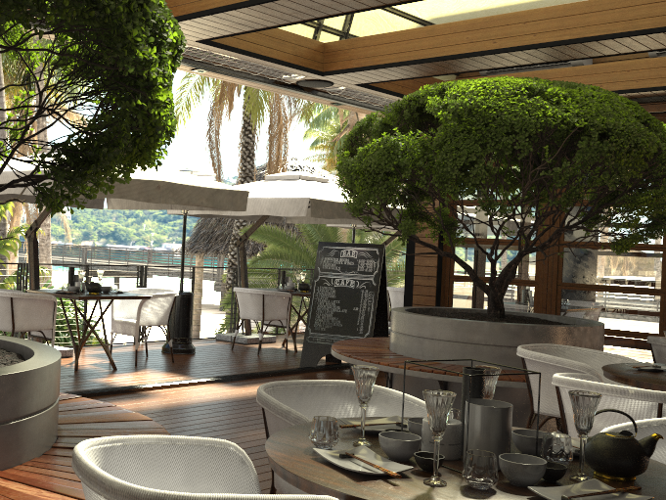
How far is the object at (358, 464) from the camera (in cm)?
229.0
